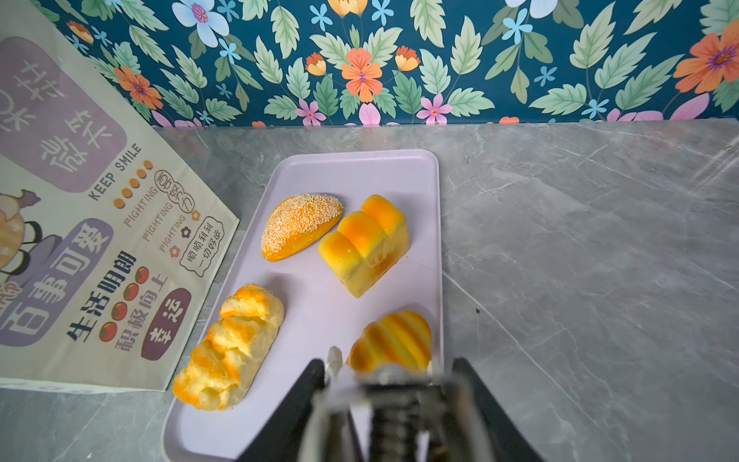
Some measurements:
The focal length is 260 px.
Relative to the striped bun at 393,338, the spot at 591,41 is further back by 121mm.
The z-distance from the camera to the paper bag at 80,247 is 206mm.
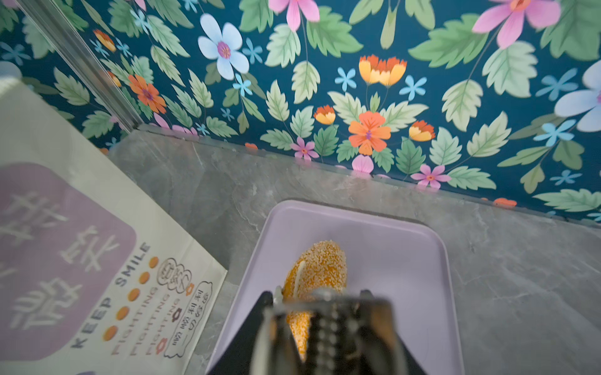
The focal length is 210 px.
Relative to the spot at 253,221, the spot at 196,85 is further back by 58mm.
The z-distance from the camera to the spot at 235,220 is 352mm.
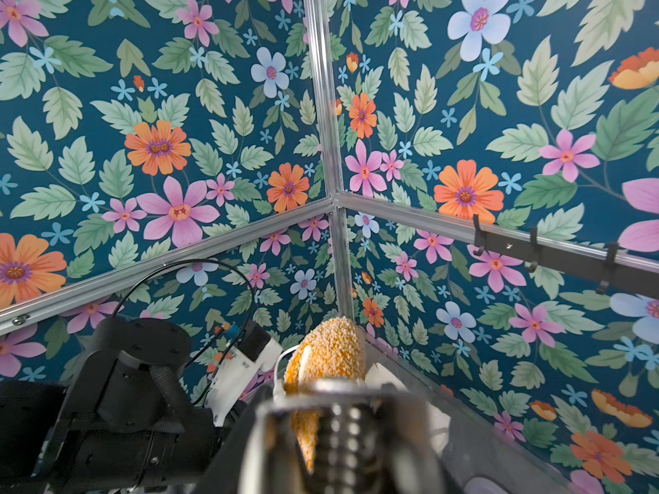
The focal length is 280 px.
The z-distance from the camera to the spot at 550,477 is 506mm.
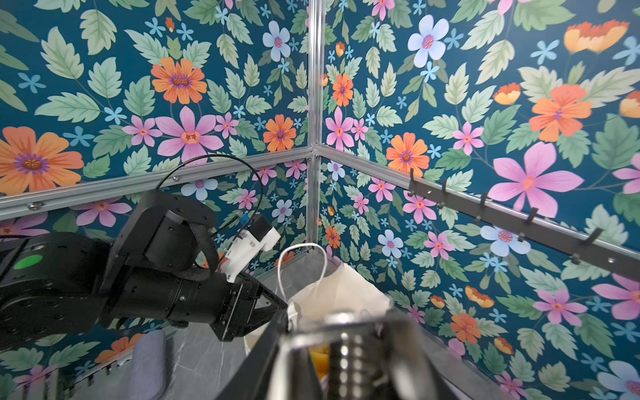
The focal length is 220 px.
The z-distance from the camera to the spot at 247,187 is 702mm.
